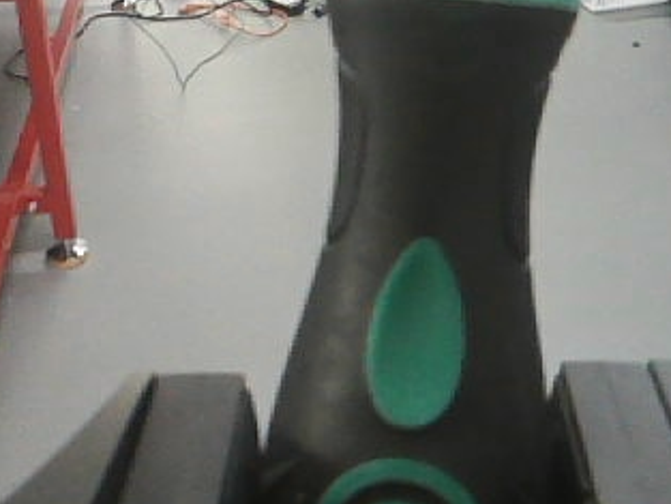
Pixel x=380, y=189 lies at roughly 0.10 metres from the camera.
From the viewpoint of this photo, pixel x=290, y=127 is 2.53 metres away.
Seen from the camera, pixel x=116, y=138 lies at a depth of 2.50 metres.
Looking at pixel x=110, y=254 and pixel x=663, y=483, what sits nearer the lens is pixel x=663, y=483.
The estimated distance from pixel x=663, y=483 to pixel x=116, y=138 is 2.48 metres.
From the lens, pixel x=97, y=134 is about 2.52 metres away.
